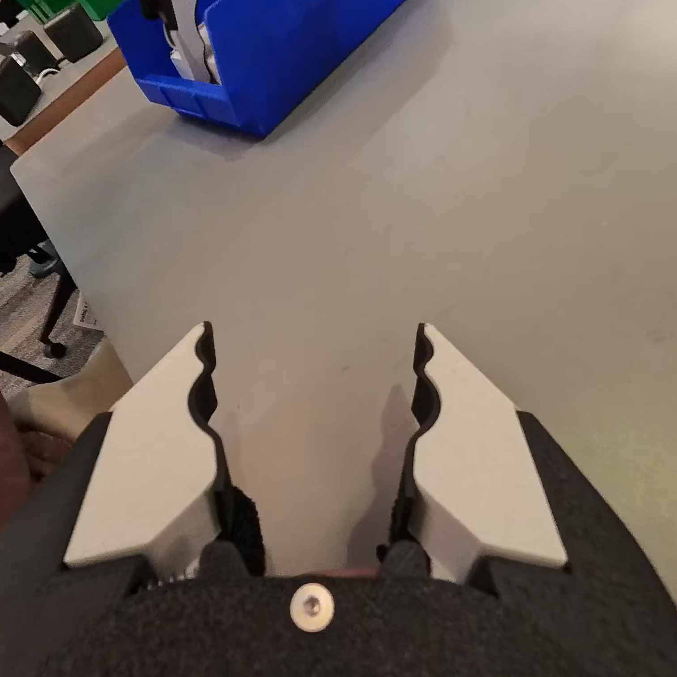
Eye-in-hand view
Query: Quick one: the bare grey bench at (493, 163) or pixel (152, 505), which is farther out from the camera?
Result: bare grey bench at (493, 163)
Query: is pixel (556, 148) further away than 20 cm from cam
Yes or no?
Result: Yes.
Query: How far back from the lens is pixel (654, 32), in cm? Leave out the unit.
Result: 26.4
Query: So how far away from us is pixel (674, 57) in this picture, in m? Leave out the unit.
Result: 0.248
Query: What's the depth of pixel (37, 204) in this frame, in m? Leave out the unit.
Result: 0.473
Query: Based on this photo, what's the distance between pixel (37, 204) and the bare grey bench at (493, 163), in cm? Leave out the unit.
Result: 56.0
